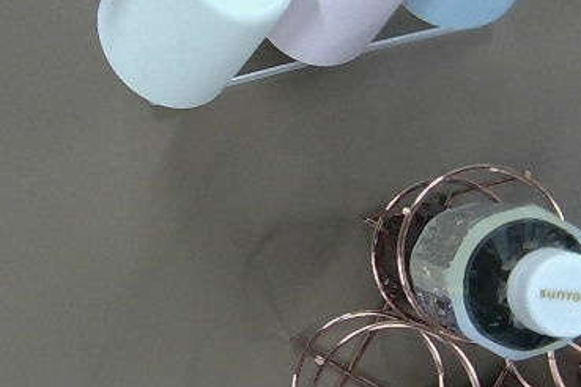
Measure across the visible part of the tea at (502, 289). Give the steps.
True span ≈ 6.4 cm
Edge pixels: (476, 342), (543, 208)
Apparent span = √((543 - 476)² + (342 - 208)²) = 150 px
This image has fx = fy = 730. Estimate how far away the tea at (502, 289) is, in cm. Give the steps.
Distance = focal length × true span / apparent span = 730 × 6.4 / 150 = 31.1 cm
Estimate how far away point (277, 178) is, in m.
0.45
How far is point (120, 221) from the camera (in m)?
0.44
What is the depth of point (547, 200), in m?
0.46
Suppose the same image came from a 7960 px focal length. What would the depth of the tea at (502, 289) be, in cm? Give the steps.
Distance = focal length × true span / apparent span = 7960 × 6.4 / 150 = 339.6 cm
